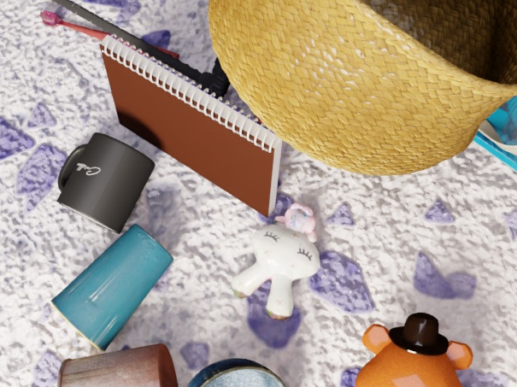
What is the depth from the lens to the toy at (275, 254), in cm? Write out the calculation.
Opposite edges: (298, 203), (240, 297)
Physical size parallel to the image plane: about 11.6 cm
Size in the image = sqrt((298 - 240)^2 + (297 - 203)^2) = 110 px
Focal length: about 780 px
Distance = focal length * physical size / size in the image = 780 * 11.6 / 110 = 82.3 cm
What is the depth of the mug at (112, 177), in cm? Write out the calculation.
Opposite edges: (122, 141), (84, 215)
Physical size parallel to the image plane: about 9.3 cm
Size in the image = sqrt((122 - 84)^2 + (215 - 141)^2) = 83 px
Distance = focal length * physical size / size in the image = 780 * 9.3 / 83 = 87.4 cm
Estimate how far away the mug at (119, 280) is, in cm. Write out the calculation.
Opposite edges: (157, 241), (74, 328)
Physical size parallel to the image plane: about 12.8 cm
Size in the image = sqrt((157 - 74)^2 + (328 - 241)^2) = 120 px
Distance = focal length * physical size / size in the image = 780 * 12.8 / 120 = 83.2 cm
